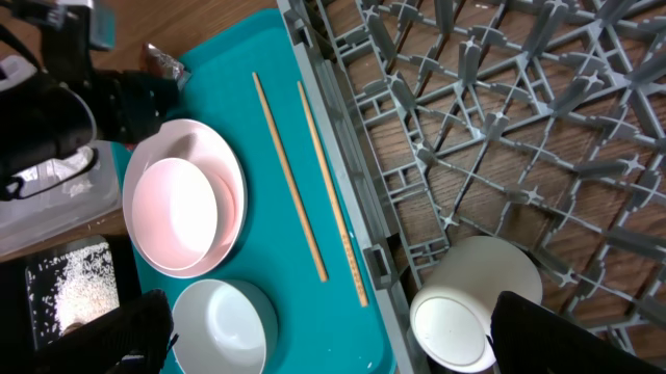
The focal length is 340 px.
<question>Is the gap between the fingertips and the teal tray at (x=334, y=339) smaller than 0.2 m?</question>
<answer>No</answer>
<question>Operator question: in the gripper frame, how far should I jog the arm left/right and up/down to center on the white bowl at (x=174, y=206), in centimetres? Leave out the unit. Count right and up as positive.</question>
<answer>[-19.0, -12.0]</answer>
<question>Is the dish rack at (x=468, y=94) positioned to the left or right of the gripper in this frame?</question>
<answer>right</answer>
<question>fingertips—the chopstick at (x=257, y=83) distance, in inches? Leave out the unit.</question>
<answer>13.0</answer>
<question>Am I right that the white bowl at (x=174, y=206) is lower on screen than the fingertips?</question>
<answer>No</answer>
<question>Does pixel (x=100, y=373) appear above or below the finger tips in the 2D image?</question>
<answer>Below</answer>
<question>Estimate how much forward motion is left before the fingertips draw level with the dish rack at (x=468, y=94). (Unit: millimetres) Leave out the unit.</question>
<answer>233</answer>
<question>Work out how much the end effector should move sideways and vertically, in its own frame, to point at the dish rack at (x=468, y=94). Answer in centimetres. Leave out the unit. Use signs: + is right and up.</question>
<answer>[12.1, 2.2]</answer>
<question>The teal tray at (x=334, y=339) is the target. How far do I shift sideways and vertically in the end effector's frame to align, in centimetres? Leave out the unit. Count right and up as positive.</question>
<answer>[0.3, -21.5]</answer>
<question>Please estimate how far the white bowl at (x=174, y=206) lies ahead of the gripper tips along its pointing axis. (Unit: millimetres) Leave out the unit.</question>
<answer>287</answer>
